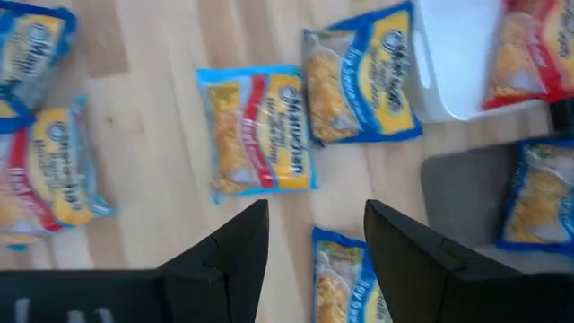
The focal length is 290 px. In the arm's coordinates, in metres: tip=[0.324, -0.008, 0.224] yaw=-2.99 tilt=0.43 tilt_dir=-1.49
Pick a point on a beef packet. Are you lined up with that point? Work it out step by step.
Beef packet: at (533, 64)
Where the gripper would land: (292, 192)
Gap right in the image ≈ 0.250 m
Gap up in the image ≈ 0.138 m
Image right, in the arm's axes = (cos(yaw), sin(yaw)) = (cos(-2.99), sin(-2.99)) = (-0.989, -0.151)
Image up, in the arm's axes = (-sin(yaw), cos(yaw)) = (0.151, -0.989)
Move = gap right × image right + gap up × image up = 0.250 × (-0.989, -0.151) + 0.138 × (0.151, -0.989) = (-0.226, -0.174) m
Goal = tip + move = (0.324, -0.008) + (-0.226, -0.174) = (0.098, -0.182) m
Distance to move = √((-0.226)² + (-0.174)²) = 0.285 m
Lined up (within 0.02 m)? 0.285 ≥ 0.02, so no
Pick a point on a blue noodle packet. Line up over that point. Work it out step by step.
Blue noodle packet: at (37, 27)
Where the gripper would land: (292, 192)
Gap right in the image ≈ -0.257 m
Gap up in the image ≈ 0.163 m
Image right, in the arm's axes = (cos(yaw), sin(yaw)) = (cos(-2.99), sin(-2.99)) = (-0.989, -0.151)
Image up, in the arm's axes = (-sin(yaw), cos(yaw)) = (0.151, -0.989)
Move = gap right × image right + gap up × image up = -0.257 × (-0.989, -0.151) + 0.163 × (0.151, -0.989) = (0.279, -0.122) m
Goal = tip + move = (0.324, -0.008) + (0.279, -0.122) = (0.603, -0.130) m
Distance to move = √(0.279² + (-0.122)²) = 0.305 m
Already lined up (within 0.02 m)? 0.305 ≥ 0.02, so no
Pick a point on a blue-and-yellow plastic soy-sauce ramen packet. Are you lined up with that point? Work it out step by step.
Blue-and-yellow plastic soy-sauce ramen packet: at (355, 50)
Where the gripper would land: (292, 192)
Gap right in the image ≈ 0.062 m
Gap up in the image ≈ 0.149 m
Image right, in the arm's axes = (cos(yaw), sin(yaw)) = (cos(-2.99), sin(-2.99)) = (-0.989, -0.151)
Image up, in the arm's axes = (-sin(yaw), cos(yaw)) = (0.151, -0.989)
Move = gap right × image right + gap up × image up = 0.062 × (-0.989, -0.151) + 0.149 × (0.151, -0.989) = (-0.039, -0.157) m
Goal = tip + move = (0.324, -0.008) + (-0.039, -0.157) = (0.285, -0.165) m
Distance to move = √((-0.039)² + (-0.157)²) = 0.162 m
Lined up (within 0.02 m)? 0.162 ≥ 0.02, so no
